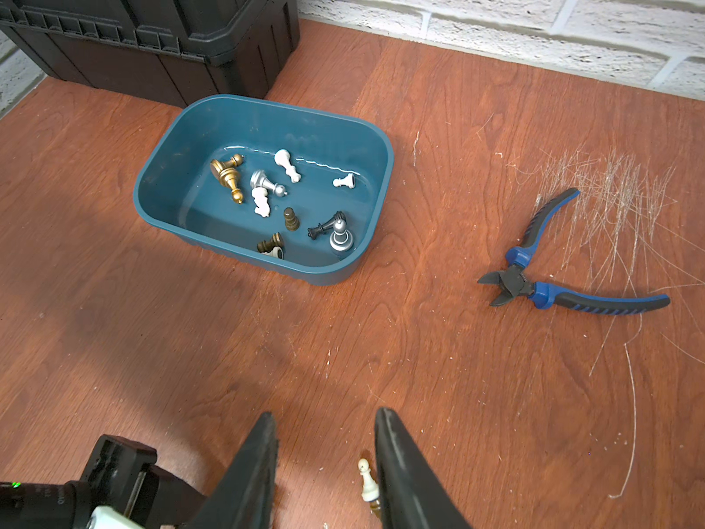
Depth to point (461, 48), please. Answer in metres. 0.462
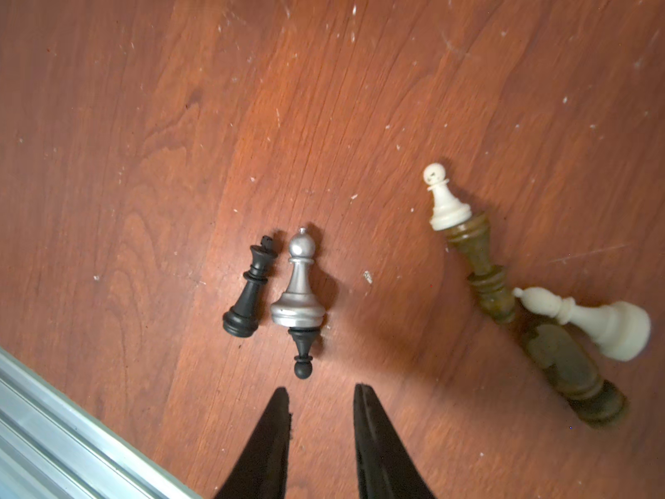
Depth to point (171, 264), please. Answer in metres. 0.158
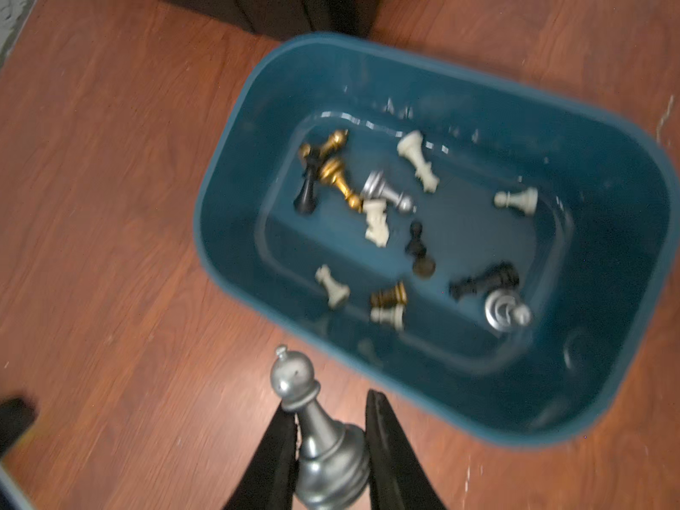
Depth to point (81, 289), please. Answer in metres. 0.283
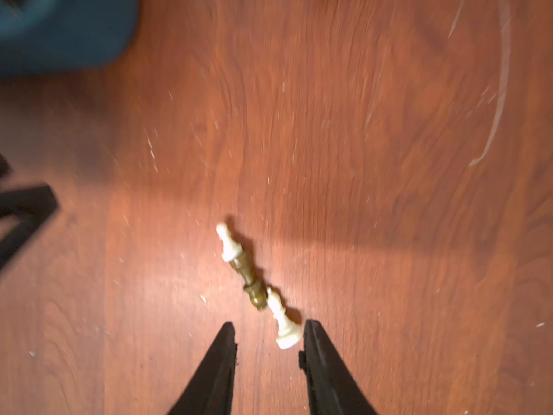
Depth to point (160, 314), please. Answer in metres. 0.187
